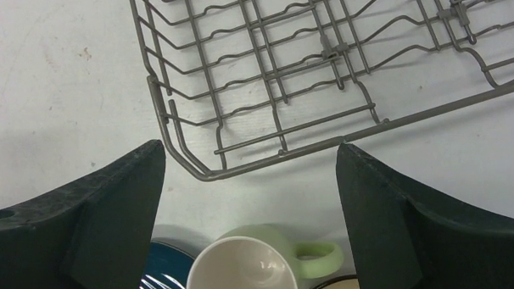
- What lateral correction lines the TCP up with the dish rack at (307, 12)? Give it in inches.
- Around 2.2 in to the right.
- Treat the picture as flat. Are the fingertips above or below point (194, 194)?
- The fingertips appear above point (194, 194) in the picture.
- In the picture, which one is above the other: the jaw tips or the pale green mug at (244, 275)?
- In the picture, the jaw tips are above the pale green mug at (244, 275).
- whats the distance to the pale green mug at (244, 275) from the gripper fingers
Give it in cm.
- 19.2 cm.
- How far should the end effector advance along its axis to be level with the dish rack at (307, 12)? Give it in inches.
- 9.4 in more.
